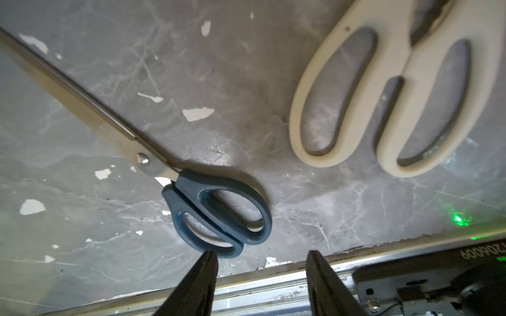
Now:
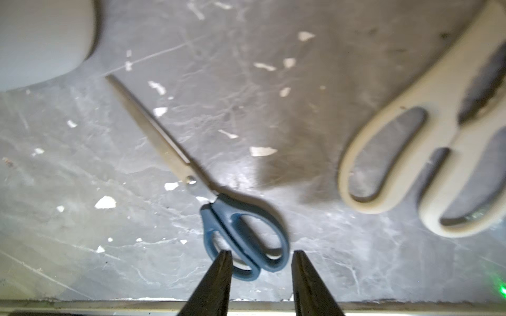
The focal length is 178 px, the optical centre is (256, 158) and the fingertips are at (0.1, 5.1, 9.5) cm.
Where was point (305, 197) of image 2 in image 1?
[258, 160]
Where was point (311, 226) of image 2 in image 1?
[271, 191]
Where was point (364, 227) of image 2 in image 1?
[325, 182]
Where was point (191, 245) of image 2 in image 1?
[149, 235]
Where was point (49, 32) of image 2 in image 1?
out of view
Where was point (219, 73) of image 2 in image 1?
[113, 11]
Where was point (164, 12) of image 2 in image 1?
out of view
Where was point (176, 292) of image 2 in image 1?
[149, 283]
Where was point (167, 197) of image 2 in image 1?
[103, 187]
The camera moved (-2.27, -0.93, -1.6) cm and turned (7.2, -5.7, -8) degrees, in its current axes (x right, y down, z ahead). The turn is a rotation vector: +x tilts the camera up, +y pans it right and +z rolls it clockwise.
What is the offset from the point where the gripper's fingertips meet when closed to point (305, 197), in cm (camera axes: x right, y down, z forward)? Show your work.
In image 1: (258, 160)
Lens distortion: small
Without the rotation = (258, 160) rotated by (-7.2, 5.7, 8) degrees = (274, 184)
Parallax in x = 274 - 305 = -31 px
Pixels from centre = 274 - 256 = 18 px
Depth = (focal length × move right - pixels from centre × move ahead) / parallax = (178 × (-2.27) - 18 × (-1.6)) / (-31) = (-404.06 - (-28.8)) / (-31) = -375.26 / (-31) = 12.1 cm
Right of the camera ≈ 3.3 cm
Down from the camera ≈ 2.5 cm
Offset = (right, down, depth) - fingertips = (3.3, 2.5, 12.1) - (0.1, 5.1, 9.5) = (3.2, -2.6, 2.6) cm
Is that point where the fingertips would close? no
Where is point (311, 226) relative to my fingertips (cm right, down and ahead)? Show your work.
In image 1: (271, 191)
Lens distortion: small
Without the rotation = (271, 191) rotated by (-7.2, 5.7, 8) degrees = (283, 218)
Parallax in x = 283 - 311 = -28 px
Pixels from centre = 283 - 256 = 27 px
Depth = (focal length × move right - pixels from centre × move ahead) / parallax = (178 × (-2.27) - 27 × (-1.6)) / (-28) = (-404.06 - (-43.2)) / (-28) = -360.86 / (-28) = 12.9 cm
Right of the camera ≈ 3.9 cm
Down from the camera ≈ 4.6 cm
Offset = (right, down, depth) - fingertips = (3.9, 4.6, 12.9) - (0.1, 5.1, 9.5) = (3.8, -0.5, 3.4) cm
Is that point where the fingertips would close? no
